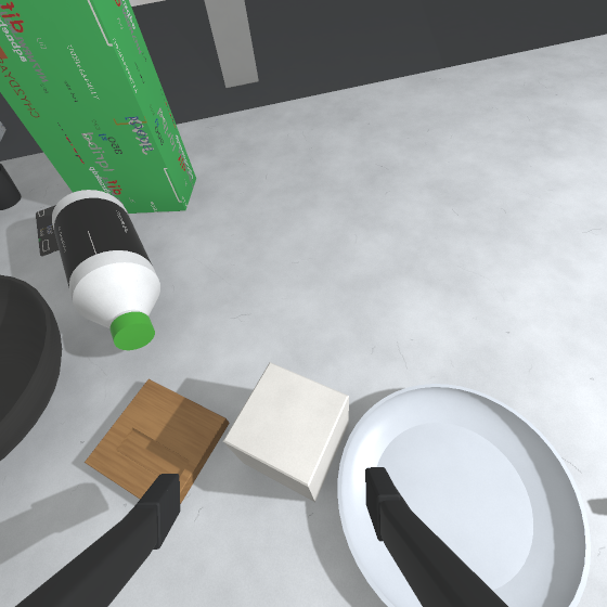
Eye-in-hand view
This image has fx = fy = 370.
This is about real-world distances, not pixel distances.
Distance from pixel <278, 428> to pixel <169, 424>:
3.9 in
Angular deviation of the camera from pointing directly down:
36 deg
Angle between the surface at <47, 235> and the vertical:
90 deg
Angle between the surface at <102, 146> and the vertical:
0 deg
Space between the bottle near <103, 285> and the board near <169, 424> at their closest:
1.0 in
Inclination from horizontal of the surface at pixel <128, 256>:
43 deg
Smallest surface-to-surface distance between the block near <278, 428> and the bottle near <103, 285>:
4.2 in
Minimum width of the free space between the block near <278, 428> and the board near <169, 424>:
1.0 in
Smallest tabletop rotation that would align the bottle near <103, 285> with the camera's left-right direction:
59 deg
